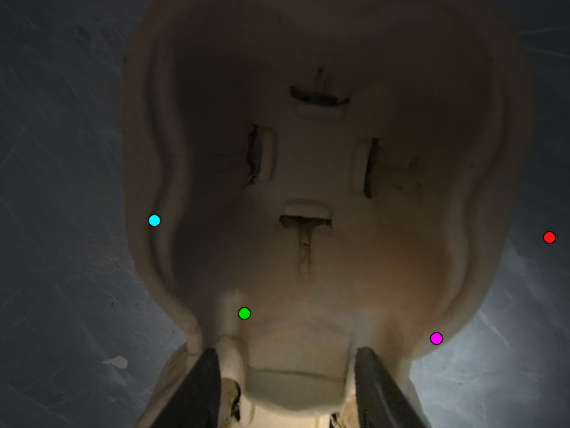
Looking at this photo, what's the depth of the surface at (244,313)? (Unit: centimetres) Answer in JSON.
{"estimate_cm": 9.8}

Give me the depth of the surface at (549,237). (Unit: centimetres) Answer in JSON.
{"estimate_cm": 15.5}

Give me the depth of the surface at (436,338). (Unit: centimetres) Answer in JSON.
{"estimate_cm": 9.2}

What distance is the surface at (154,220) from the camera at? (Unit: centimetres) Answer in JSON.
{"estimate_cm": 8.8}

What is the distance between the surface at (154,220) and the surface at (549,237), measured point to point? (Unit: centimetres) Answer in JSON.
{"estimate_cm": 18.3}

